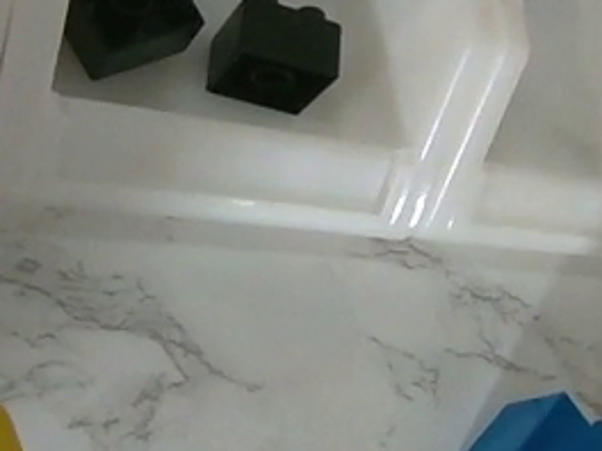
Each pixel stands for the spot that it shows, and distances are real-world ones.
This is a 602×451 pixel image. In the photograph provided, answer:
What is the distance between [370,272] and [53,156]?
11.4cm

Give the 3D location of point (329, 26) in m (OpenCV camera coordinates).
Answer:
(0.009, -0.062, 0.276)

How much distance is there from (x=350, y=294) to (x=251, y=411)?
4.9cm

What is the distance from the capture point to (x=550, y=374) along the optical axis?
31.6 cm

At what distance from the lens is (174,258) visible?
273mm

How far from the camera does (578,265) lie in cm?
33.6

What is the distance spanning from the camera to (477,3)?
0.244 meters

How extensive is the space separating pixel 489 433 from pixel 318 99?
12.5cm

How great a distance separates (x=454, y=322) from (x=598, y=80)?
132 mm

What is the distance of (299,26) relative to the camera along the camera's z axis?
10.70 inches

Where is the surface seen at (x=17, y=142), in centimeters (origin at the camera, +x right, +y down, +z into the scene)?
(-6.5, -2.0, 22.1)

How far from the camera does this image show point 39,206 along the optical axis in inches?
10.32

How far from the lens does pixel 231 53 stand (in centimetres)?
27.0

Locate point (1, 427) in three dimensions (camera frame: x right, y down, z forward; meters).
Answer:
(-0.031, 0.021, 0.101)

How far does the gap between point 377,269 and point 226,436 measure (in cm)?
7.3

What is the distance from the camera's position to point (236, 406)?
0.879 feet

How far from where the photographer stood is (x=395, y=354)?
0.293 meters

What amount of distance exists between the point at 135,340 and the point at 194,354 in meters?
0.017
